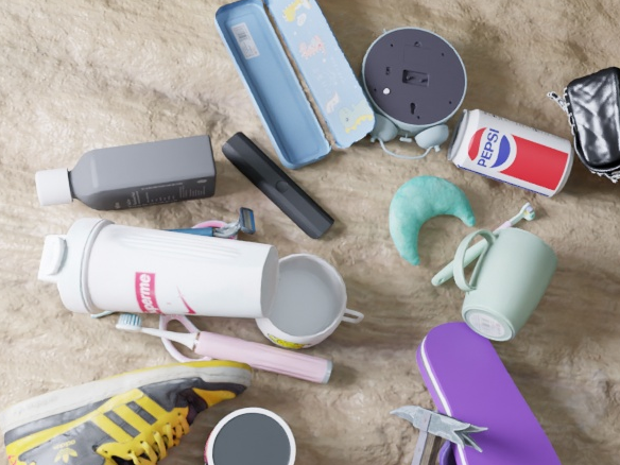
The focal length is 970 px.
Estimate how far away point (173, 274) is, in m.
0.90
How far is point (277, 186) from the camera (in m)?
1.06
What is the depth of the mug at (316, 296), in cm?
102.0
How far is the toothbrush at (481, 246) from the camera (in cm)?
111.3
